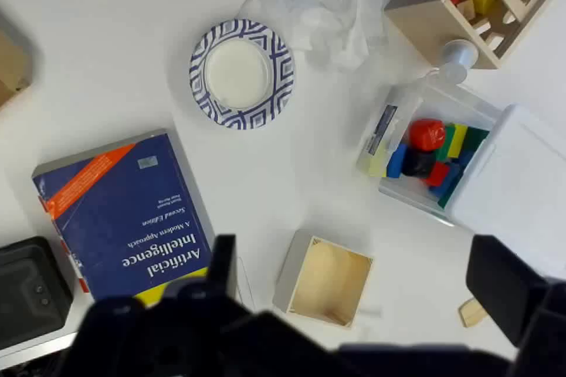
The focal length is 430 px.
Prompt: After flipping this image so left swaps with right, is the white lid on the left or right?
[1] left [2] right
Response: 1

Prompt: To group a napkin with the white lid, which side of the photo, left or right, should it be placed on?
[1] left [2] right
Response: 2

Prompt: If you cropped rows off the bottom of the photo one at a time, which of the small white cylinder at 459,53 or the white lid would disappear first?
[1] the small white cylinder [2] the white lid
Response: 2

